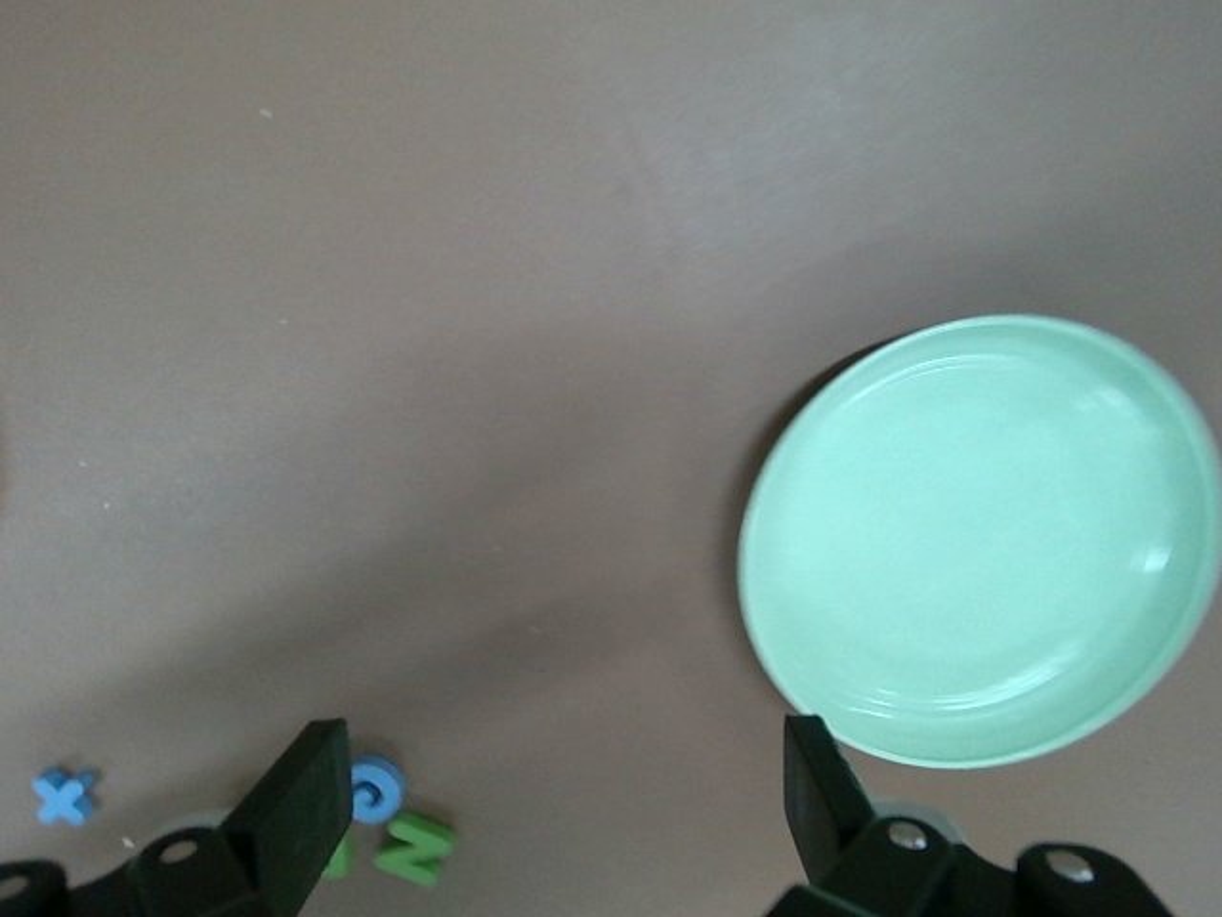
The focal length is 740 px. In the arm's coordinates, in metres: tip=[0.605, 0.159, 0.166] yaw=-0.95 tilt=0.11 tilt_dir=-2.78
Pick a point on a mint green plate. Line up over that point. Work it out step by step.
Mint green plate: pixel (978, 549)
Where the gripper would land: (597, 514)
Error right in the image: about 0.170 m
Error up in the image: about -0.017 m
Image right, in the arm's axes = (cos(yaw), sin(yaw)) = (cos(-0.95), sin(-0.95)) = (0.582, -0.813)
Image up, in the arm's axes = (-sin(yaw), cos(yaw)) = (0.813, 0.582)
Move = error right * image right + error up * image up = 0.170 * (0.582, -0.813) + (-0.017) * (0.813, 0.582) = (0.085, -0.148) m
Target = tip + move = (0.605, 0.159) + (0.085, -0.148) = (0.690, 0.011) m
Distance to move = sqrt(0.085^2 + (-0.148)^2) = 0.171 m
Lined up to begin with (within 0.02 m)? 0.171 >= 0.02, so no
